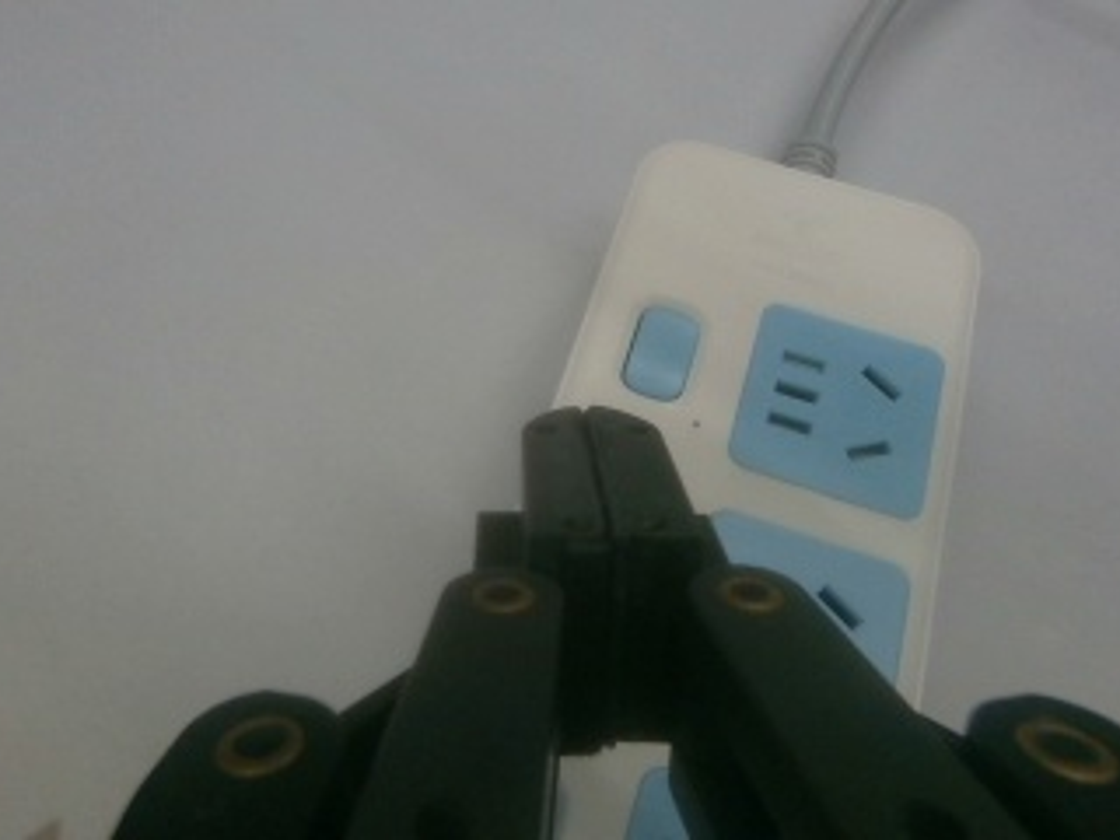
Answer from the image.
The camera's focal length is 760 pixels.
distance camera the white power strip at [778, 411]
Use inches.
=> Around 5.4 in.
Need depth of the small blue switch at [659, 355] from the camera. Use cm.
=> Around 14.0 cm.
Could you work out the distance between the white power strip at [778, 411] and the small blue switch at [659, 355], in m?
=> Around 0.023 m.
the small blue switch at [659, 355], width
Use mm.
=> Around 11 mm.
